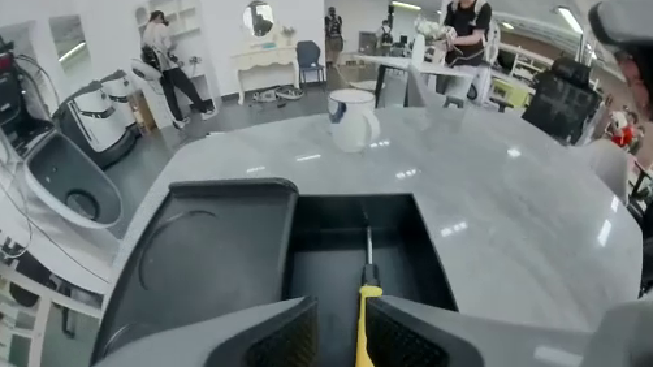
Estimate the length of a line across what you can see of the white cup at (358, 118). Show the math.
Real size ≈ 7.0 cm
Edge pixels: (331, 122), (375, 117)
Size in pixels = √((375 - 331)² + (122 - 117)²) = 44 px
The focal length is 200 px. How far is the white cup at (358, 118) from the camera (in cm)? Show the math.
Distance = focal length · real size / size in pixels = 200 · 7.0 / 44 = 31.8 cm
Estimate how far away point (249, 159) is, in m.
0.33
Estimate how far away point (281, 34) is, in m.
2.50
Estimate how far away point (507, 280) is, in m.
0.18
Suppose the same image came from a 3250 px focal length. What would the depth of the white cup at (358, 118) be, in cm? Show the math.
Distance = focal length · real size / size in pixels = 3250 · 7.0 / 44 = 517.0 cm
